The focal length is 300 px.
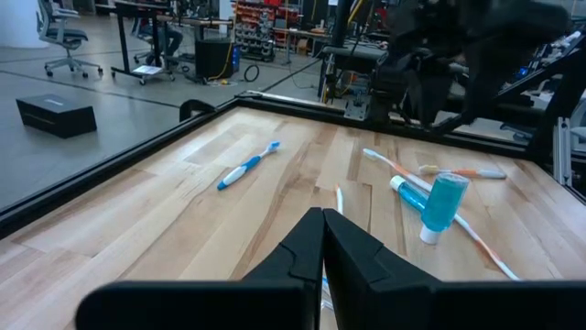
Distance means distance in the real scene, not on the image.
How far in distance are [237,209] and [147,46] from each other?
4004 millimetres

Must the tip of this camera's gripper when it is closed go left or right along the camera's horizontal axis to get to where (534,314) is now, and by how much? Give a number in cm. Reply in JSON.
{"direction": "right", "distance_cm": 1.9}

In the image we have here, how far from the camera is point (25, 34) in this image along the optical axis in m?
3.133

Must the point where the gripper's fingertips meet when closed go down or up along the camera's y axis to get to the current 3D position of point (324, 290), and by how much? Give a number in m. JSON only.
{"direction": "down", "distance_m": 0.080}

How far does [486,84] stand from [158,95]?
2.717 meters

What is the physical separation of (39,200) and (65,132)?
2.048 meters

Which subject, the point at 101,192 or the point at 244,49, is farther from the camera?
the point at 244,49

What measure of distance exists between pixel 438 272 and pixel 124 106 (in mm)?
2604

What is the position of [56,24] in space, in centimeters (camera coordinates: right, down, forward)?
(-242.9, -145.3, 297.9)

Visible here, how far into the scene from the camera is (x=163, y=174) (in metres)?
0.346

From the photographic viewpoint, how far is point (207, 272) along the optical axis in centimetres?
24.4

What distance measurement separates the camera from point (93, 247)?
251mm

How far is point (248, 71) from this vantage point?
3.315m

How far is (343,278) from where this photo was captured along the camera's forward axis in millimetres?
75

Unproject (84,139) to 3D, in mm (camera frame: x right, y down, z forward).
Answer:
(-1359, -179, 1893)

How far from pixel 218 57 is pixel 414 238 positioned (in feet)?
10.976

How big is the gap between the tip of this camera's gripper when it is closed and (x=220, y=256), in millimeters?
177

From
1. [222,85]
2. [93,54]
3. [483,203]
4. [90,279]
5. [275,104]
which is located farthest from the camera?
[93,54]

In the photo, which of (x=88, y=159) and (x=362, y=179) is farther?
(x=88, y=159)

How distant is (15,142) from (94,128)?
1.375 ft

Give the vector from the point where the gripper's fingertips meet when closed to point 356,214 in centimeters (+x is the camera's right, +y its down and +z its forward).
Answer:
(5.6, 3.2, 21.1)

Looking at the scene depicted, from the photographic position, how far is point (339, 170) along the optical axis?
1.275ft

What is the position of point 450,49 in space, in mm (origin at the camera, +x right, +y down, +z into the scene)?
(183, -139, 348)

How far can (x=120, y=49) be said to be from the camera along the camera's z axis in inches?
138.58

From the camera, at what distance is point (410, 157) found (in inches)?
17.29

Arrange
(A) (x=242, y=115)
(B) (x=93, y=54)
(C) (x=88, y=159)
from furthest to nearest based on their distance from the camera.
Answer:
(B) (x=93, y=54) > (C) (x=88, y=159) > (A) (x=242, y=115)

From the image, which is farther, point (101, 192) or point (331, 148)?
point (331, 148)
